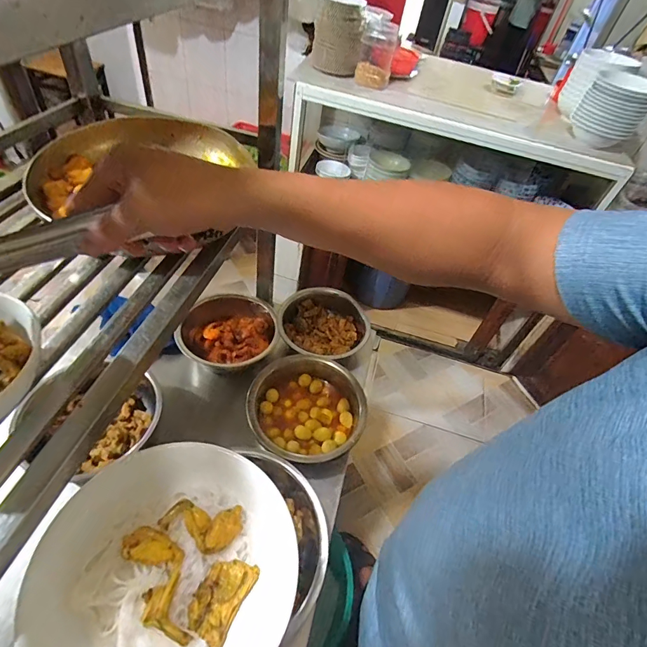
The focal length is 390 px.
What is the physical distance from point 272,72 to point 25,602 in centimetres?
64.7

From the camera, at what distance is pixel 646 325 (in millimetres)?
261

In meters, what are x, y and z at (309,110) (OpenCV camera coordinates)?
(-0.058, -0.906, 1.679)

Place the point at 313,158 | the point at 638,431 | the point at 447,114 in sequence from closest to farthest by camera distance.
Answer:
the point at 638,431 → the point at 447,114 → the point at 313,158

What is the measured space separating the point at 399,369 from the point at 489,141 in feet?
3.006

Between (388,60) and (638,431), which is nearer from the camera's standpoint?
(638,431)

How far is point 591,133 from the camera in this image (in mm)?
1275

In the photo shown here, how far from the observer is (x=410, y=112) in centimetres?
129.8

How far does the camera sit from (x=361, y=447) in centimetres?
141.9

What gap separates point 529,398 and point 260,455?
4.841ft

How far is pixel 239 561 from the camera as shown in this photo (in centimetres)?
33.6

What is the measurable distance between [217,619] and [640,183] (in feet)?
6.271

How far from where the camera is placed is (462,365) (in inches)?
69.22

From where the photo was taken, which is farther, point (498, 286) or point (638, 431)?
point (498, 286)

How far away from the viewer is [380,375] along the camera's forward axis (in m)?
1.639

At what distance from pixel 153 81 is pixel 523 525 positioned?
228.3cm

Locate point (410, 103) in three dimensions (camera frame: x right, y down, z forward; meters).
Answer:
(0.293, -0.737, 1.322)

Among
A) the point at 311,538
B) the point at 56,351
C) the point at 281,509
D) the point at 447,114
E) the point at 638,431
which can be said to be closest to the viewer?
the point at 638,431

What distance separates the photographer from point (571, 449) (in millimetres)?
247

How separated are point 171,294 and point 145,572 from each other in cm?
27.2

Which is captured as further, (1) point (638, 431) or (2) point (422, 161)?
(2) point (422, 161)

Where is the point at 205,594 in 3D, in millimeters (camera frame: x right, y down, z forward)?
(-95, 219, 319)

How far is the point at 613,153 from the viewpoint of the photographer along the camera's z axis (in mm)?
1289
